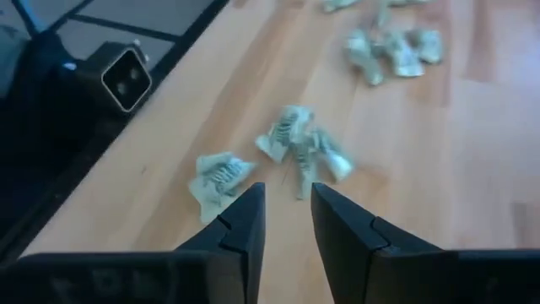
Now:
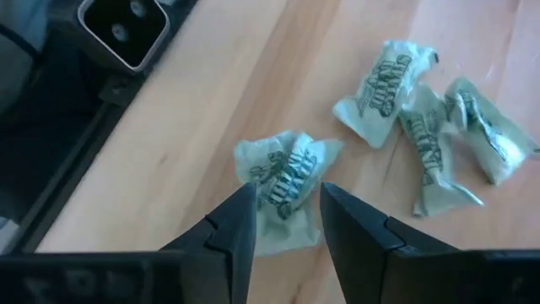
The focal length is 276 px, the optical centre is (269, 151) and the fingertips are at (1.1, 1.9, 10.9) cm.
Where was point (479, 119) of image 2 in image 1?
[325, 145]
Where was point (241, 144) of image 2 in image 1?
[201, 157]
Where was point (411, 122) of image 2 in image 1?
[296, 148]
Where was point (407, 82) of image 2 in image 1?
[296, 127]
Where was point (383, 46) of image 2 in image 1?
[283, 108]
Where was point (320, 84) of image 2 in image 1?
[248, 126]
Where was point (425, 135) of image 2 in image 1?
[301, 154]
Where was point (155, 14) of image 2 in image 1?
[144, 78]
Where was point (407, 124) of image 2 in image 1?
[295, 149]
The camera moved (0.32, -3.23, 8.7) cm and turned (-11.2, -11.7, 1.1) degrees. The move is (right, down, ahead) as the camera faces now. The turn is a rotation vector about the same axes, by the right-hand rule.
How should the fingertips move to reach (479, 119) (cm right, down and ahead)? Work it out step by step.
Same point in image 1: (325, 145)
Lens distortion: small
Without the rotation = (325, 145) rotated by (11.2, 11.7, -1.1) degrees = (389, 86)
Parallax in x = 389 − 479 = -90 px
Pixels from centre = 389 − 269 = 120 px
Depth = (focal length × move right − pixels from centre × move ahead) ÷ parallax = (276 × 0.32 − 120 × 8.7) ÷ (-90) = (88.32 − 1044) ÷ (-90) = -955.68 ÷ (-90) = 10.6 cm
Right of the camera = (x − centre x) × depth ÷ focal length = (479 − 269) × 10.6 ÷ 276 = 8.1 cm
Down from the camera = (y − centre y) × depth ÷ focal length = (119 − 151) × 10.6 ÷ 276 = -1.2 cm
Offset = (right, down, depth) − fingertips = (8.1, -1.2, 10.6) − (1.1, 1.9, 10.9) = (7.0, -3.1, -0.3) cm
If I closed now, would that point be between the fingertips? no
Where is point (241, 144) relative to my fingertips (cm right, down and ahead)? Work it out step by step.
Same point in image 1: (201, 157)
Lens distortion: small
Without the rotation = (201, 157) rotated by (11.2, 11.7, -1.1) degrees = (258, 104)
Parallax in y = 104 − 144 = -40 px
Pixels from centre = 104 − 151 = -47 px
Depth = (focal length × move down − pixels from centre × move ahead) ÷ parallax = (276 × (-3.23) − (-47) × 8.7) ÷ (-40) = (-891.48 − (-408.9)) ÷ (-40) = -482.58 ÷ (-40) = 12.1 cm
Right of the camera = (x − centre x) × depth ÷ focal length = (241 − 269) × 12.1 ÷ 276 = -1.2 cm
Down from the camera = (y − centre y) × depth ÷ focal length = (144 − 151) × 12.1 ÷ 276 = -0.3 cm
Offset = (right, down, depth) − fingertips = (-1.2, -0.3, 12.1) − (1.1, 1.9, 10.9) = (-2.3, -2.2, 1.2) cm
If I closed now, would that point be between the fingertips? no
